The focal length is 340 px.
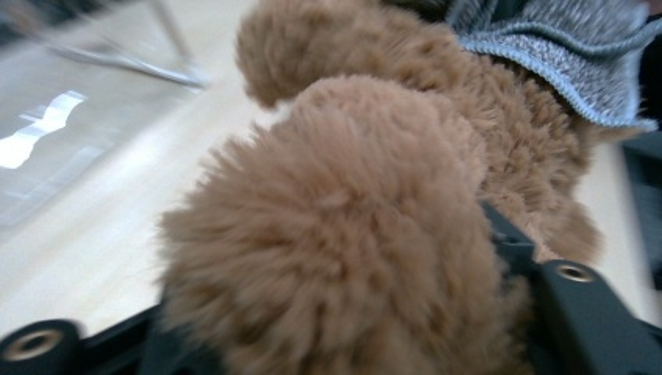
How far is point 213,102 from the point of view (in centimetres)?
30.5

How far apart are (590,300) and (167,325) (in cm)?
7.7

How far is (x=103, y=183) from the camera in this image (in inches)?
9.31

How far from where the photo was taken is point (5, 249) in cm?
20.1

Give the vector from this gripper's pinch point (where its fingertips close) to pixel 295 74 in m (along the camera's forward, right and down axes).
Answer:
(0.047, -0.026, -0.061)

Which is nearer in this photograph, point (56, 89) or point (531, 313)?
point (531, 313)

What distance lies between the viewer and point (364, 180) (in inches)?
2.71

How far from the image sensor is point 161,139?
269 mm

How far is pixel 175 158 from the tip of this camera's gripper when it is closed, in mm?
191

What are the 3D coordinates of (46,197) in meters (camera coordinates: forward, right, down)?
(0.227, -0.193, 0.007)

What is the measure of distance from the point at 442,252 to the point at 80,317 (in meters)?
0.192

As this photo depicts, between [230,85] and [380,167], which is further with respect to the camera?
[230,85]

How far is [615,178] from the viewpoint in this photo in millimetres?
246

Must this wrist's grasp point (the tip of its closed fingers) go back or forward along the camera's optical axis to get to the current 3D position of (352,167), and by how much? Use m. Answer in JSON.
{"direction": "back", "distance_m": 0.044}

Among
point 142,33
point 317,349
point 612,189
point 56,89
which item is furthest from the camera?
point 142,33

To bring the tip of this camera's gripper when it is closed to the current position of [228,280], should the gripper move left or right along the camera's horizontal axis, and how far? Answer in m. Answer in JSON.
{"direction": "left", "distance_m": 0.027}

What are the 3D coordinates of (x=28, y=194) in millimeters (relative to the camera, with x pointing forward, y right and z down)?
(229, -206, 4)

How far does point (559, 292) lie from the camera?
64 millimetres

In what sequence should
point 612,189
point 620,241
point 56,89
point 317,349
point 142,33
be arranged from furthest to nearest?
point 142,33
point 56,89
point 612,189
point 620,241
point 317,349

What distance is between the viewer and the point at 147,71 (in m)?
0.335

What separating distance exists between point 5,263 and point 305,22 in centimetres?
21.6

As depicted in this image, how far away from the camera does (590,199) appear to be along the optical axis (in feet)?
0.760

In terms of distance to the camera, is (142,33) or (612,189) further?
(142,33)

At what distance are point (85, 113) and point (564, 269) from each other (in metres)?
0.353

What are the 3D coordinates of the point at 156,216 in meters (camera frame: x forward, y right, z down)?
(0.217, -0.112, 0.018)
